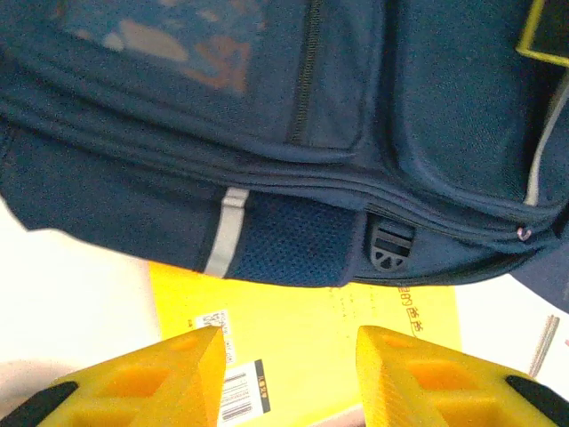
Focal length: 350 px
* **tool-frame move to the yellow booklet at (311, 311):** 1.5 cm right, then 8.0 cm down, then 10.3 cm forward
